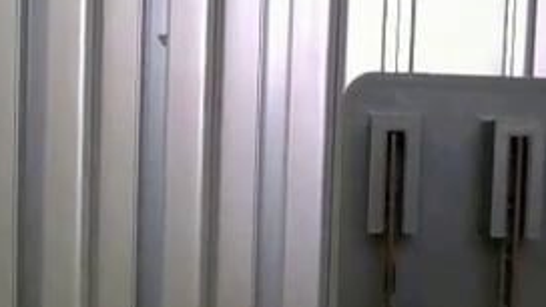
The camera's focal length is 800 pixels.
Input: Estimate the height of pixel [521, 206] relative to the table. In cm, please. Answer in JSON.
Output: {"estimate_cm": 2.3}
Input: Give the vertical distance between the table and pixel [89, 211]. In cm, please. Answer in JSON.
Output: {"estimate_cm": 0.0}
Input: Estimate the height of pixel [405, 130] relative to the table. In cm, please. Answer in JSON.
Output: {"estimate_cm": 2.1}
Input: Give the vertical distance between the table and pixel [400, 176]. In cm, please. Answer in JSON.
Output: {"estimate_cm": 1.7}
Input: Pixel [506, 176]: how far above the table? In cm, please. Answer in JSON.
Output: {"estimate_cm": 2.3}
